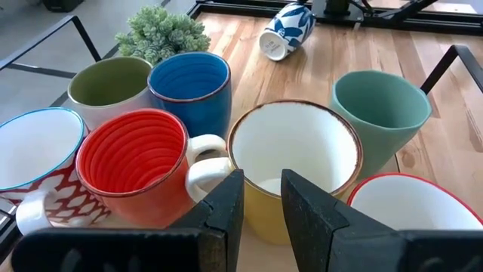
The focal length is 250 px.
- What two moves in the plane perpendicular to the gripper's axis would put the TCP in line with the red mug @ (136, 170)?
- You'd move 0.116 m left and 0.056 m down.
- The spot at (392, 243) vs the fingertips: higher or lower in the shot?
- The spot at (392, 243) is lower in the shot.
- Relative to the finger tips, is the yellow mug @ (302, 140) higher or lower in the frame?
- In the frame, the yellow mug @ (302, 140) appears higher than the finger tips.
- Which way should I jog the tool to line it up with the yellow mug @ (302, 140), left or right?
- Right, I think.
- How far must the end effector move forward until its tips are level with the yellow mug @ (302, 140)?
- Still 0.099 m.
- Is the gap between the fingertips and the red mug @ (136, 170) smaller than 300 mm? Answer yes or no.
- Yes
